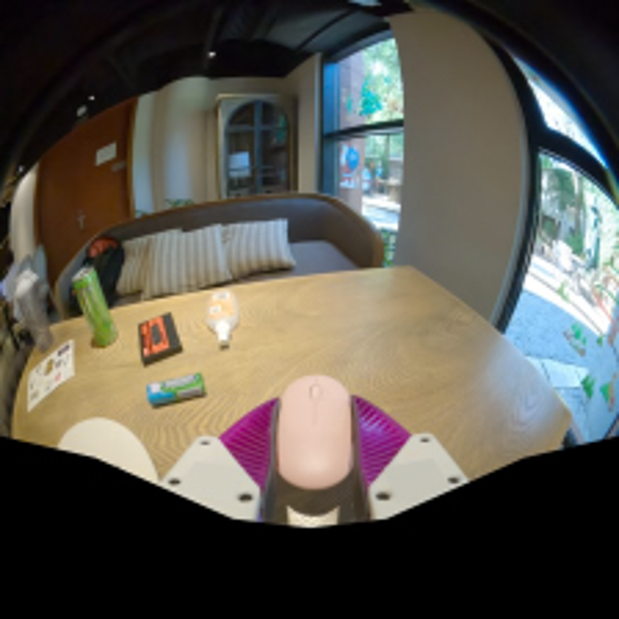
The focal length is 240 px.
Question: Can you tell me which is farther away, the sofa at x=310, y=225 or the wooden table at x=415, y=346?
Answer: The sofa

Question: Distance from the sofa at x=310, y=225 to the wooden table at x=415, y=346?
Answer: 1169 millimetres

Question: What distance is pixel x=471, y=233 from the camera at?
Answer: 798 millimetres

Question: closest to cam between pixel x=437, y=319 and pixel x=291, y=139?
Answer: Pixel x=437, y=319

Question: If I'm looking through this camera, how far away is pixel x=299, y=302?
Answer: 485 millimetres

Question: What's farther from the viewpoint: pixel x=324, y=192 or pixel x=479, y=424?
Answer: Pixel x=324, y=192

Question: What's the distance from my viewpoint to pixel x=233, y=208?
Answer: 1279 millimetres

